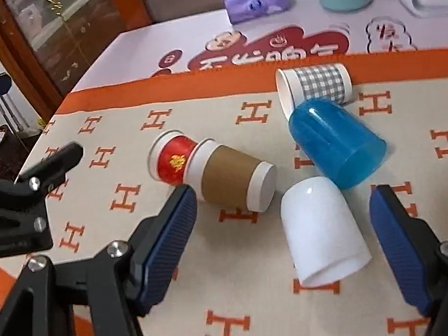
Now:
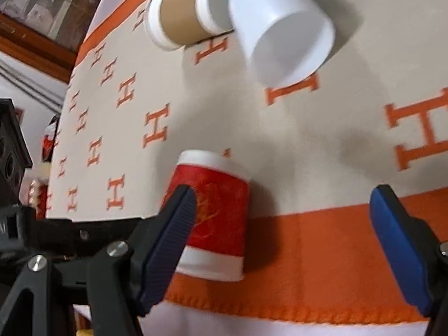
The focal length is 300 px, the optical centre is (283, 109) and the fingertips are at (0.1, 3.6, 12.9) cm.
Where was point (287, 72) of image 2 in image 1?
[317, 274]
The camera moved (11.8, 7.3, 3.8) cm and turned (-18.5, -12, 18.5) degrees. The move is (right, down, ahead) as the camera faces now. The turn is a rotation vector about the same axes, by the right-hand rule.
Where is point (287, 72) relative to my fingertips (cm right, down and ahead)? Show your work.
Match in image 1: (317, 274)
Lens distortion: too large to triangulate
Depth ≈ 21.7 cm
Right of the camera = (x - centre x) * depth / focal length = (287 - 283) * 21.7 / 300 = 0.3 cm
Down from the camera = (y - centre y) * depth / focal length = (72 - 109) * 21.7 / 300 = -2.7 cm
From the fingertips = (right, down, depth) - fingertips = (0.3, -2.7, 21.7) - (0.1, 3.6, 12.9) = (0.2, -6.3, 8.8) cm
Between the fingers? no
